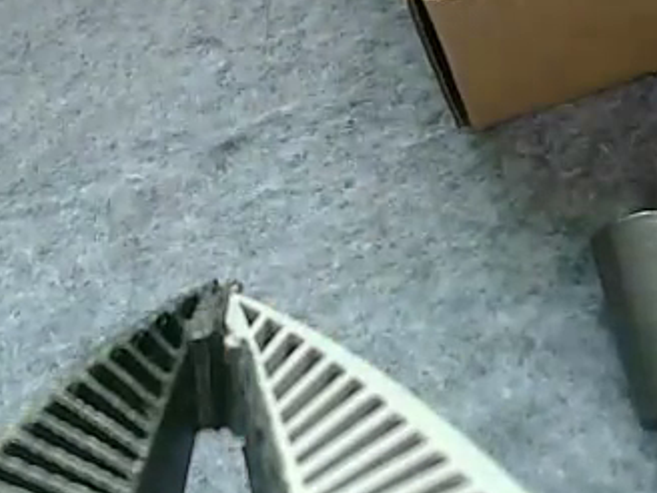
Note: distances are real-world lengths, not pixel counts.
pixel (x=497, y=259) / pixel (x=293, y=153) distance: 5.5cm.
pixel (x=173, y=75) to pixel (x=437, y=119) dist: 7.4cm.
more distant: pixel (x=173, y=75) or pixel (x=497, y=259): Pixel (x=173, y=75).
Distance (pixel (x=51, y=437), pixel (x=575, y=75)): 12.7cm.
farther of pixel (x=575, y=75) and pixel (x=323, y=479): Pixel (x=575, y=75).
depth to pixel (x=293, y=153): 21.0cm.
pixel (x=51, y=437) depth value: 9.8cm.
lens-to-pixel (x=437, y=119) distance: 20.1cm.
